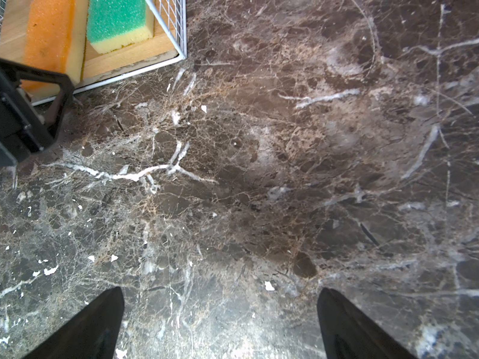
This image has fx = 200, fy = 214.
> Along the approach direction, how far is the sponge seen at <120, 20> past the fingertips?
Roughly 19.0 cm ahead of the tips.
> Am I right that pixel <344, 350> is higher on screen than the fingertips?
No.
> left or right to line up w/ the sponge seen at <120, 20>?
Left.
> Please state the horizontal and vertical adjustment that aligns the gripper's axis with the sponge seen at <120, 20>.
It's 9.5 cm to the left and 13.5 cm up in the gripper's frame.
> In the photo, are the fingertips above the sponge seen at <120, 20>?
No.
